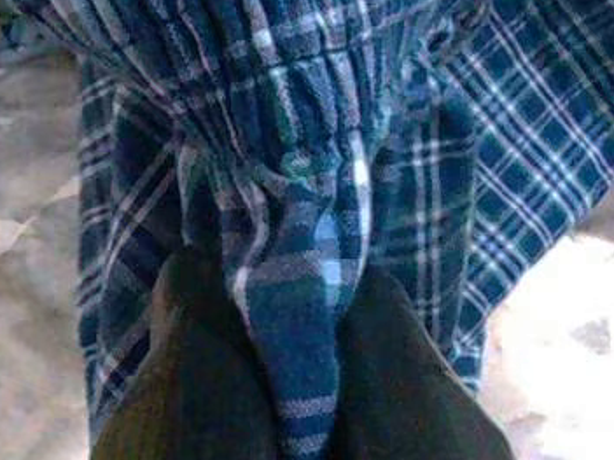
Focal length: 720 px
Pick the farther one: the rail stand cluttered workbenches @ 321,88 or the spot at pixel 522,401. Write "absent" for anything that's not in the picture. absent
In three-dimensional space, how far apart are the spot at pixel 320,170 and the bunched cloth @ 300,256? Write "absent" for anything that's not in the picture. 0.9 centimeters
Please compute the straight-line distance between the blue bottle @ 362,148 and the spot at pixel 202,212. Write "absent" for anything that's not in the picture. absent
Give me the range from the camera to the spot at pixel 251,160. 6.7 centimeters
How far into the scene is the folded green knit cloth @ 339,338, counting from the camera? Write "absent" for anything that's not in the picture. absent
